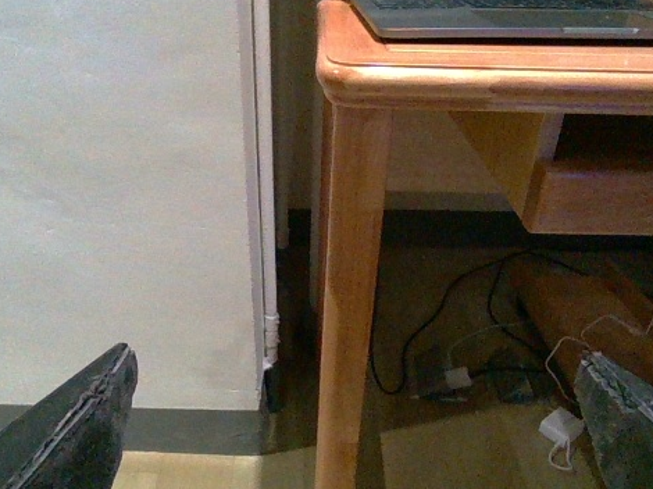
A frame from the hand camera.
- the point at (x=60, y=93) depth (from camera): 0.63m.
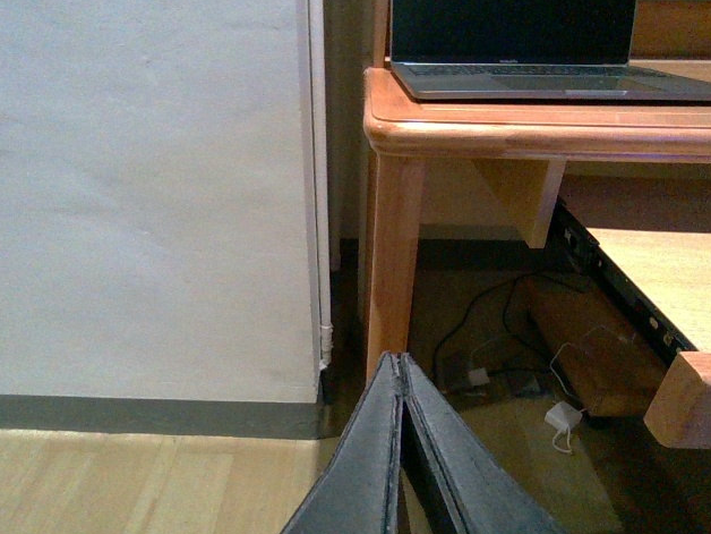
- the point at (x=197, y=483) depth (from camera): 0.89m.
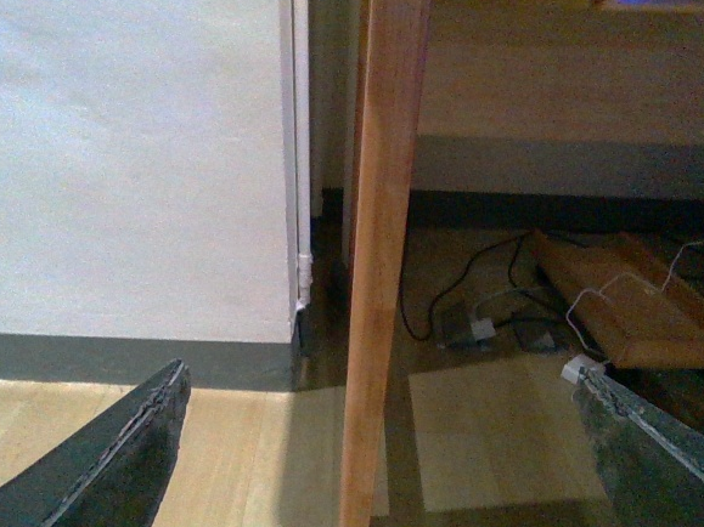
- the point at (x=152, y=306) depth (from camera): 0.77m.
